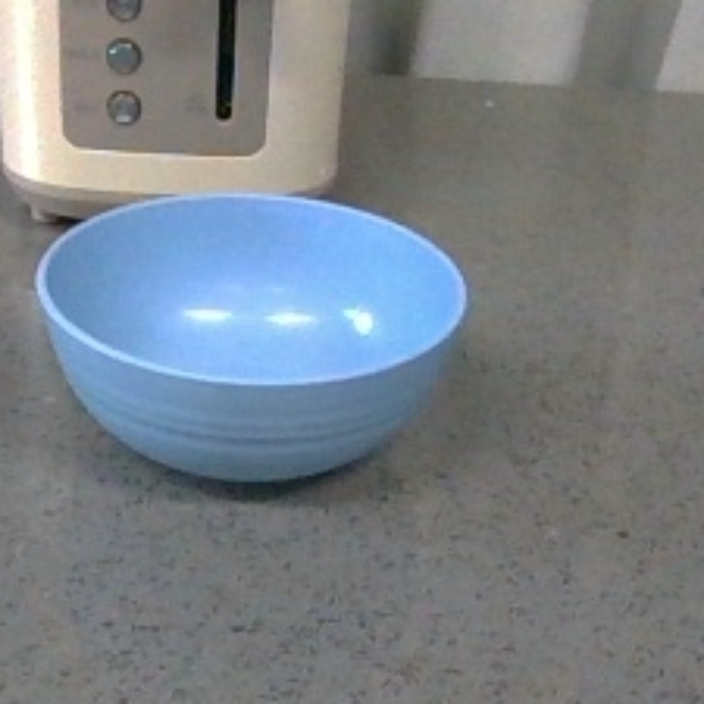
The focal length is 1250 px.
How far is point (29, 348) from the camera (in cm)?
47.1
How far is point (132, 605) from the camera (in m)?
0.35
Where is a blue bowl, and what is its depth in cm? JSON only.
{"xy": [255, 330], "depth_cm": 45.4}
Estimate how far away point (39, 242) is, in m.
0.56
